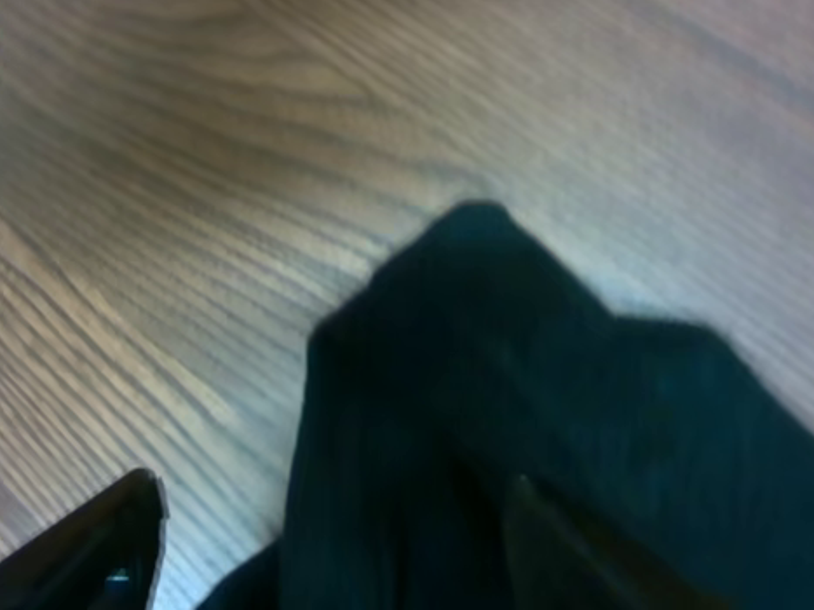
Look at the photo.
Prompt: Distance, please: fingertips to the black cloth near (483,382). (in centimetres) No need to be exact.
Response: About 10 centimetres.

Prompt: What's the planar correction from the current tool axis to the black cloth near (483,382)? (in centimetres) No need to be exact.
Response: Right: 5 centimetres and down: 3 centimetres.

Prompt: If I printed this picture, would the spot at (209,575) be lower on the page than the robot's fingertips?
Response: Yes.

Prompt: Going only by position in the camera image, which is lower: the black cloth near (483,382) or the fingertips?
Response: The fingertips.

